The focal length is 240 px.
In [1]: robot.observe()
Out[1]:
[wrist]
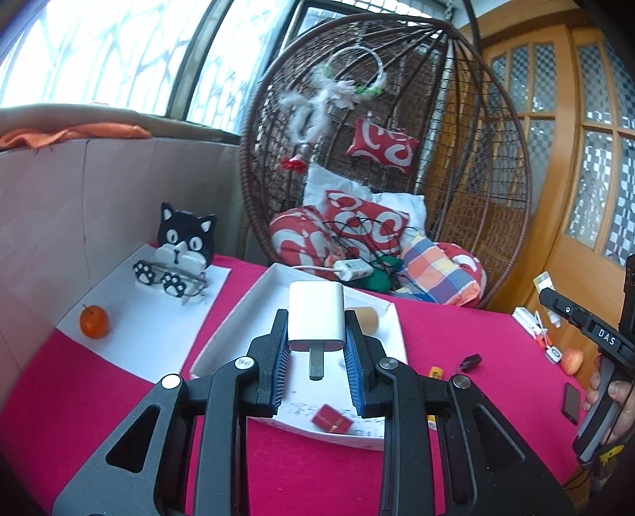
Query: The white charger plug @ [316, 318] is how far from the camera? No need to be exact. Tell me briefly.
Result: Close to 0.10m.
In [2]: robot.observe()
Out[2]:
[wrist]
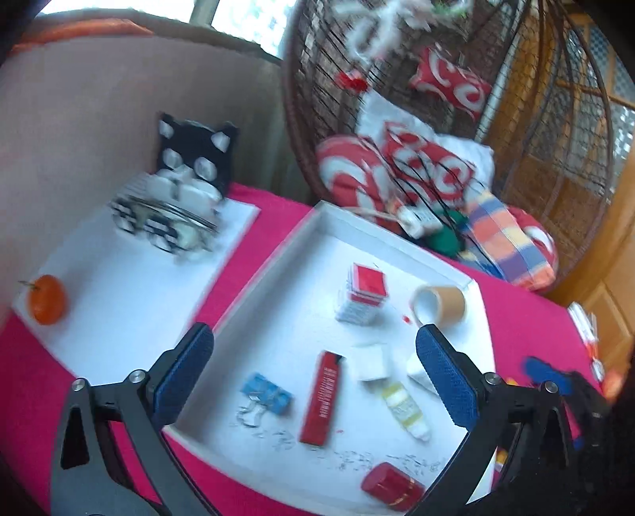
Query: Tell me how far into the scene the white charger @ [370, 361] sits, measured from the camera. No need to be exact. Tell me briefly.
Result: Somewhere near 0.20m.
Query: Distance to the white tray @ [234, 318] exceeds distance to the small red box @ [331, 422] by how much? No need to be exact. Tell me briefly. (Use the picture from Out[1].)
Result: Close to 0.10m.
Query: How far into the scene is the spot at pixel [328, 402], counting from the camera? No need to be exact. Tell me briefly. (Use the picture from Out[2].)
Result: Close to 0.16m.
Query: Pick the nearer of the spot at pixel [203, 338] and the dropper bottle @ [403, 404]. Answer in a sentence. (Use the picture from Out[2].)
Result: Pretty sure it's the spot at pixel [203, 338].
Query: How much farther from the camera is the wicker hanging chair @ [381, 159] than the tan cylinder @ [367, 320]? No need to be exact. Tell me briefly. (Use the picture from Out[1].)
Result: by 0.60m
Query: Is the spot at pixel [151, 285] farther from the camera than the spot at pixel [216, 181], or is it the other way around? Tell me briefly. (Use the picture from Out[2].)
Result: Farther: the spot at pixel [216, 181]
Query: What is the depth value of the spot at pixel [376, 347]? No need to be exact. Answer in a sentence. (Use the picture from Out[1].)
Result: It's roughly 0.09m from the lens.
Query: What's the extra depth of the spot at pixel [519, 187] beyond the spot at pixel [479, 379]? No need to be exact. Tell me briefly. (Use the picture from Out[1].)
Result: Close to 0.29m.
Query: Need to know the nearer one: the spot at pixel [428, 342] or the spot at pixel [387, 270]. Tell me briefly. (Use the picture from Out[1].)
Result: The spot at pixel [428, 342].
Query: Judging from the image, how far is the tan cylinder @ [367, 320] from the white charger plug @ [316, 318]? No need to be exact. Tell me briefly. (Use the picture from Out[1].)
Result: ~0.30m
